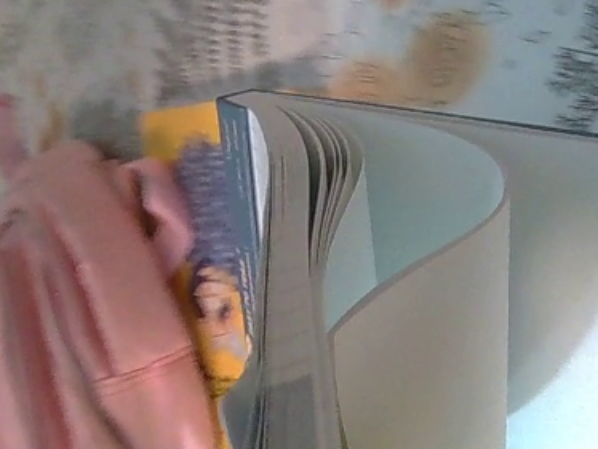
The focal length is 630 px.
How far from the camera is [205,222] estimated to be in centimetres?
32.2

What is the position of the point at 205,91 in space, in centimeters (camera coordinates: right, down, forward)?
(-4.9, -6.9, 32.8)

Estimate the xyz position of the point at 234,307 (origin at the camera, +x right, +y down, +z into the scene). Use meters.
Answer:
(-0.033, 0.042, 0.314)

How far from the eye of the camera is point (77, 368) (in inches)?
12.53

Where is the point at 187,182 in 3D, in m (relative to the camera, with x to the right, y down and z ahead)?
(-0.058, -0.021, 0.328)

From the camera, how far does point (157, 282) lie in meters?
0.334

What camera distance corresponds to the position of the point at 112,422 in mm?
316

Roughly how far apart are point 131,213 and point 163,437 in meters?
0.124

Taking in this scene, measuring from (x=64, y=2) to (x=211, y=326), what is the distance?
266 mm

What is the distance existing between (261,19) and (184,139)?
0.075 m

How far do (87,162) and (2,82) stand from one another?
0.263m

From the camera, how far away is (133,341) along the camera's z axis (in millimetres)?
317

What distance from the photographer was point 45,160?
0.410 m

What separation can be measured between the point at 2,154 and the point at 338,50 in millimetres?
433

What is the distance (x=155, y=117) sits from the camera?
1.125ft

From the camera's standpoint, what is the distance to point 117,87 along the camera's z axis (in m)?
0.402

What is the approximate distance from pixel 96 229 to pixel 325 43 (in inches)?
6.36

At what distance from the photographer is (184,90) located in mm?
342
